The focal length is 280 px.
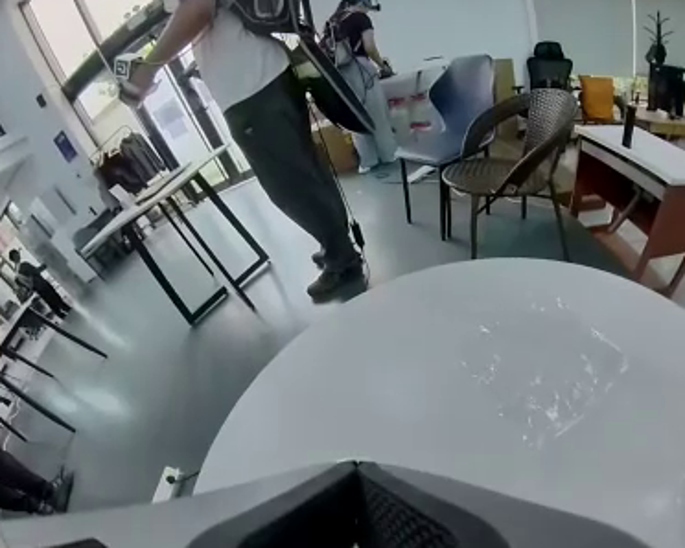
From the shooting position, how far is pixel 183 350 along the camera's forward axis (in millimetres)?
1464

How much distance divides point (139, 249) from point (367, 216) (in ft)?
4.60

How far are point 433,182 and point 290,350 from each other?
6.852 feet

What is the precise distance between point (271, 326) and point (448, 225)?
1052 mm

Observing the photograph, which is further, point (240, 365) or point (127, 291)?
point (127, 291)

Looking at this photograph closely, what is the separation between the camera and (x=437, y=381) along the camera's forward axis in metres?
0.20

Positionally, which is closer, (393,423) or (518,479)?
(518,479)

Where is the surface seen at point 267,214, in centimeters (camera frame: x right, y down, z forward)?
(-69.6, -56.9, 262.0)

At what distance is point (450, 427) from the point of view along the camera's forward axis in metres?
0.17

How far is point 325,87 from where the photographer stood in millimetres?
876

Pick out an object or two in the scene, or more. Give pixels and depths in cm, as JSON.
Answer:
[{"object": "container", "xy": [551, 372], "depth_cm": 16.9}]

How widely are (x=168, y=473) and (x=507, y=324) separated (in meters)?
1.31

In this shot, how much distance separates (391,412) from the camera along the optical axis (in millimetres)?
189

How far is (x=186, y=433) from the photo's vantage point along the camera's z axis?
1.01m

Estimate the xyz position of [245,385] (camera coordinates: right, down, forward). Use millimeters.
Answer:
(-432, 474, 1125)

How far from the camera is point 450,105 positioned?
4.584ft

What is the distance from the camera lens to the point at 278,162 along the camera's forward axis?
1.01 m

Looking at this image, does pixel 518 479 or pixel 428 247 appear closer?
pixel 518 479
